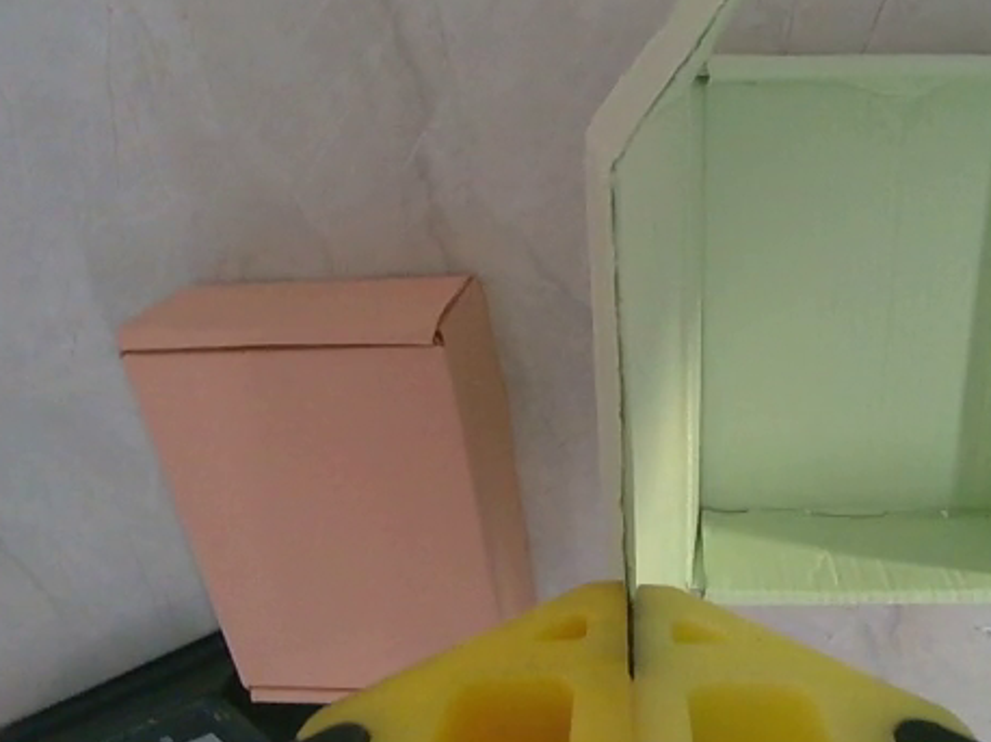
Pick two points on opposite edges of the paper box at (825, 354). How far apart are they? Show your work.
True size ≈ 15.7 cm
Opposite edges: (780, 602), (881, 58)
Size in pixels = √((881 - 780)² + (602 - 58)²) = 553 px
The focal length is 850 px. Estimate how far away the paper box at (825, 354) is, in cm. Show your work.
Distance = focal length × true size / size in pixels = 850 × 15.7 / 553 = 24.1 cm
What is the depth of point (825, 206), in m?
0.252
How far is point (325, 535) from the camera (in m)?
0.276
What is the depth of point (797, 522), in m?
0.280
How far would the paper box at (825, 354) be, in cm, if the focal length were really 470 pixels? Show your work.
Distance = focal length × true size / size in pixels = 470 × 15.7 / 553 = 13.3 cm
